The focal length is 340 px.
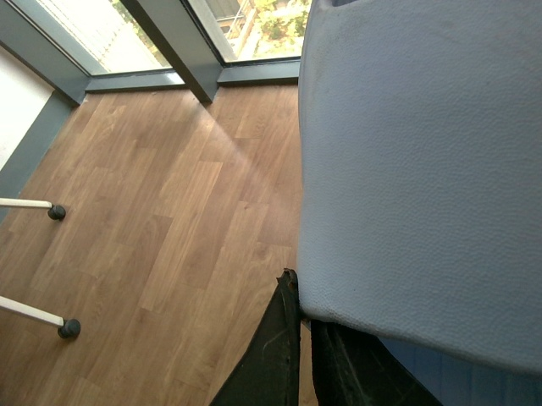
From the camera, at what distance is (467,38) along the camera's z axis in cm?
6.4

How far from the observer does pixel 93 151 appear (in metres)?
1.409

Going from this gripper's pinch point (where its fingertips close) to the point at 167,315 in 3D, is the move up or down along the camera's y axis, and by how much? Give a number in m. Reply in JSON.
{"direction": "down", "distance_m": 0.266}

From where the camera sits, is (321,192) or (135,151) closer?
(321,192)

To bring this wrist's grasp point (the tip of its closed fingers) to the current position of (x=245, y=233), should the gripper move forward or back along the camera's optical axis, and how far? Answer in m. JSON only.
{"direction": "forward", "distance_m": 0.822}

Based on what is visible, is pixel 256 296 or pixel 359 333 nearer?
pixel 359 333

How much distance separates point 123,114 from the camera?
1.448 meters

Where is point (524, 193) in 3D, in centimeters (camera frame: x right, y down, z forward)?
(4.4, -0.2, 5.7)

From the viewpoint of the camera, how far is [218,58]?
124.0cm

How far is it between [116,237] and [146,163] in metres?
0.288

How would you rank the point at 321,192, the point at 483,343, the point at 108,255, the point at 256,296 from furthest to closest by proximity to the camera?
1. the point at 108,255
2. the point at 256,296
3. the point at 321,192
4. the point at 483,343

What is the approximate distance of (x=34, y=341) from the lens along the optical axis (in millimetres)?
1035

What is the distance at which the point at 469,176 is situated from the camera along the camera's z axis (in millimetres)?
61

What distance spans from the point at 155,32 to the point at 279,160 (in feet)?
1.821

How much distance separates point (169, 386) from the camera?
803 mm

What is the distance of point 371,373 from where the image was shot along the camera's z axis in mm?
60

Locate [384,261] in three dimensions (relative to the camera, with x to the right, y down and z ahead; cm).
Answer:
(2.2, 1.1, 6.6)

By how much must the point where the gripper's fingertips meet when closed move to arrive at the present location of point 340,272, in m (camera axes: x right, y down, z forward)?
(0.006, -0.007, -0.029)

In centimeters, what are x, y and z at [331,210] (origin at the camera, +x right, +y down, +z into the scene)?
(1.4, 0.1, 7.6)

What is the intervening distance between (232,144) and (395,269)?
1.068 meters

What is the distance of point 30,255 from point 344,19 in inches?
58.75

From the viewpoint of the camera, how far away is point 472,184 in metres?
0.060

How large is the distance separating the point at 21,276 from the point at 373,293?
1480mm

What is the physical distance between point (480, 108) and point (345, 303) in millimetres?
45

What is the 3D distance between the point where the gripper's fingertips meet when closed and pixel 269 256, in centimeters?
76.8

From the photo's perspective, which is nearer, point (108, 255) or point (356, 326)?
point (356, 326)

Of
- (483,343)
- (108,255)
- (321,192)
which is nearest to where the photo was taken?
(483,343)
